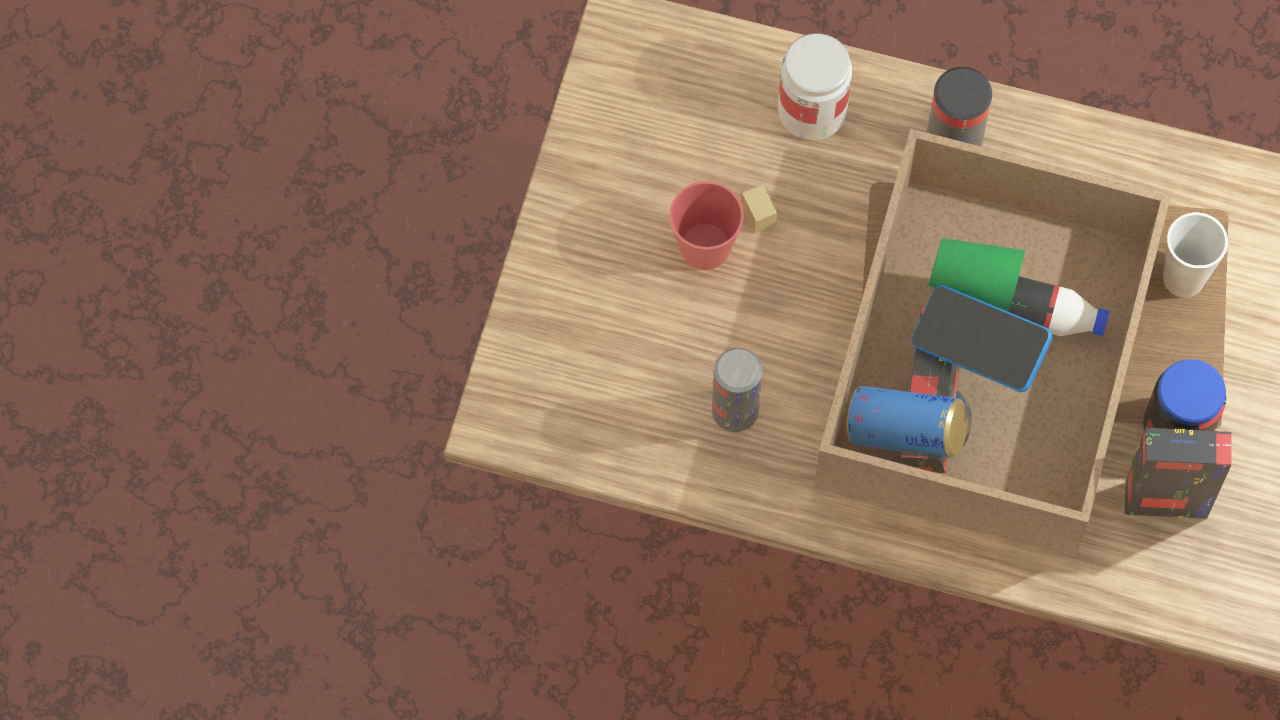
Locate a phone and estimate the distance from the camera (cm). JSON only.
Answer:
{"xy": [981, 338], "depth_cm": 398.1}

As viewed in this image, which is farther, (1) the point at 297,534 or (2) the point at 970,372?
(1) the point at 297,534

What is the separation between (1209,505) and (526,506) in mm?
1123

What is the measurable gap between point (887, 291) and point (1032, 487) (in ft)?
0.929

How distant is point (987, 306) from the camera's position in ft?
13.081

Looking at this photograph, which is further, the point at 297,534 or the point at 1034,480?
the point at 297,534

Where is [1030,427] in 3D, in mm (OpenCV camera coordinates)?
(438, 76, 4078)

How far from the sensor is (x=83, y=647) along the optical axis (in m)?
4.738

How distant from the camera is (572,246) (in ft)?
13.653

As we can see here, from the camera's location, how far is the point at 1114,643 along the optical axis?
15.554 feet

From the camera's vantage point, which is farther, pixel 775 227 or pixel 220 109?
pixel 220 109

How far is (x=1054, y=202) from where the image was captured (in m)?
4.132

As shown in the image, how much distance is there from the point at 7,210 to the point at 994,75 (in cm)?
137.2

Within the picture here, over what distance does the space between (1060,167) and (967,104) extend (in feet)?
0.419

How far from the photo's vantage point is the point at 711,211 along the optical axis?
4.142 metres

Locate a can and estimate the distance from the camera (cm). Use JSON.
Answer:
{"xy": [736, 389], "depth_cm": 395.6}

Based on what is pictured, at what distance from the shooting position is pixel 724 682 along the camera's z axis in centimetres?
472.1

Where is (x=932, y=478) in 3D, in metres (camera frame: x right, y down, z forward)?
(0.317, 0.128, 3.932)

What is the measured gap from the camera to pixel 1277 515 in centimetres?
404.4
